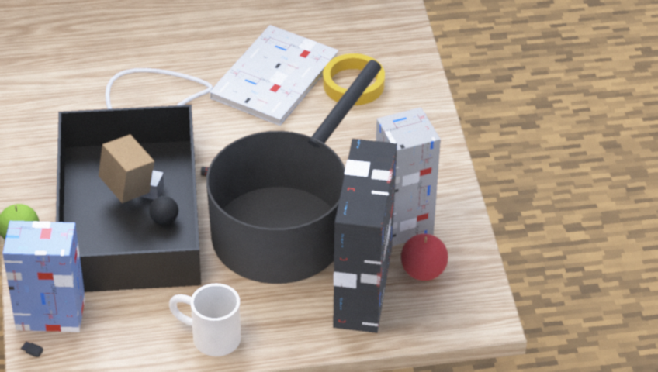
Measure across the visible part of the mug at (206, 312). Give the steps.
Physical size ~ 9.7 cm
Opposite edges: (199, 288), (221, 355)
Apparent size = sqrt((221 - 199)**2 + (355 - 288)**2) = 71 px
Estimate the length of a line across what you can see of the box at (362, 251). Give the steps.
Physical size ~ 26.5 cm
Opposite edges: (358, 330), (368, 140)
Apparent size = sqrt((368 - 358)**2 + (330 - 140)**2) = 190 px
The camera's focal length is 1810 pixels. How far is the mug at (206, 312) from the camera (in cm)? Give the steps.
Depth = focal length * physical size / apparent size = 1810 * 9.7 / 71 = 247.3 cm
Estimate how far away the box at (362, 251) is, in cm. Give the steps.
Depth = focal length * physical size / apparent size = 1810 * 26.5 / 190 = 252.4 cm
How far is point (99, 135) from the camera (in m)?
2.758
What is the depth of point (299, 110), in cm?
283.9
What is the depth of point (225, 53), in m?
2.932
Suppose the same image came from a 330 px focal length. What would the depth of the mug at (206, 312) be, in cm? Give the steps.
Depth = focal length * physical size / apparent size = 330 * 9.7 / 71 = 45.1 cm
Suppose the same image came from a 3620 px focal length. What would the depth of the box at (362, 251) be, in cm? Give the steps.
Depth = focal length * physical size / apparent size = 3620 * 26.5 / 190 = 504.9 cm
